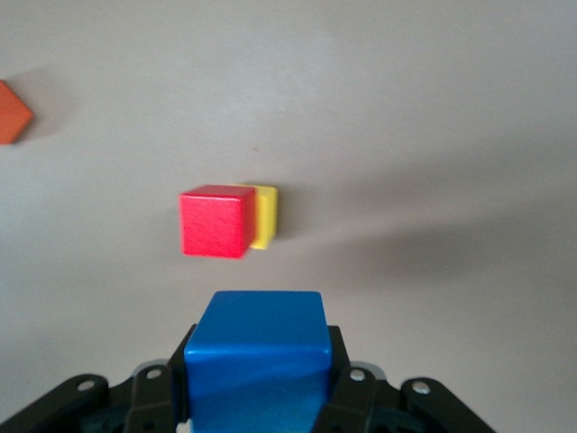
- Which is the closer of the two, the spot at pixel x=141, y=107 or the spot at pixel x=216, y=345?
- The spot at pixel x=216, y=345.
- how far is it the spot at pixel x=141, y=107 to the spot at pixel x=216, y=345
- 0.304 m.
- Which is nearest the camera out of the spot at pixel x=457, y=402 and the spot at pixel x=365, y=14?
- The spot at pixel x=457, y=402.
